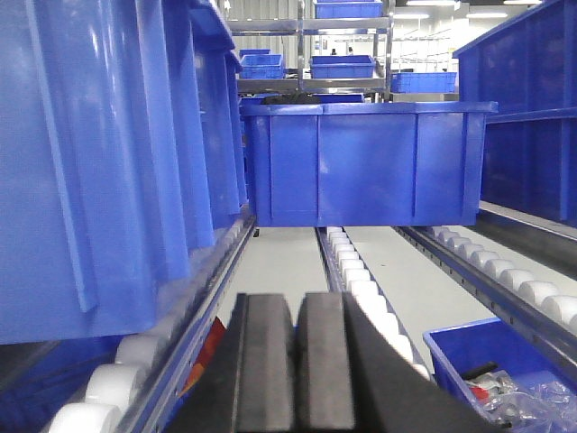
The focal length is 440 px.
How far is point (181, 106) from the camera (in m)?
0.321
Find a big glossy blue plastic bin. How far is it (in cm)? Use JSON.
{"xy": [519, 65], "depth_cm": 66.0}
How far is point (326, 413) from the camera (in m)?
0.074
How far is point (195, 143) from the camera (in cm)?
33.6
